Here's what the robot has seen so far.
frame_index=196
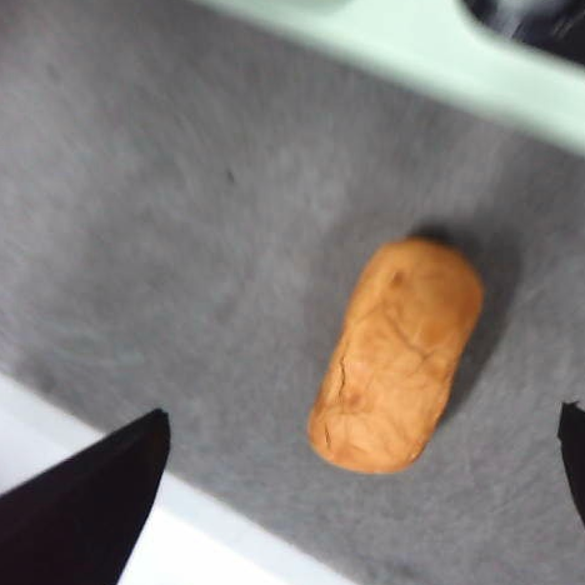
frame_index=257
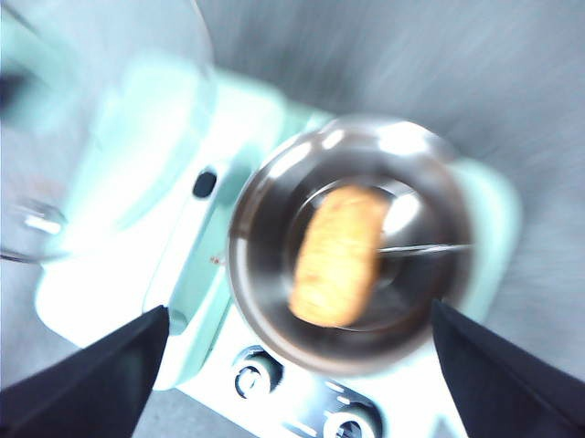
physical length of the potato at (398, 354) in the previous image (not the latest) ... 91 mm.
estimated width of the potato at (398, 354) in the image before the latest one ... 43 mm.
